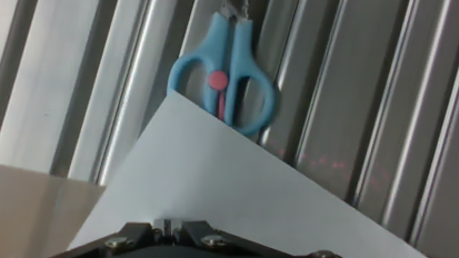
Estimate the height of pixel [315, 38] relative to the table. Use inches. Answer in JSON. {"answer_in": 0.0}
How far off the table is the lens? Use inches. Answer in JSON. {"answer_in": 10.7}
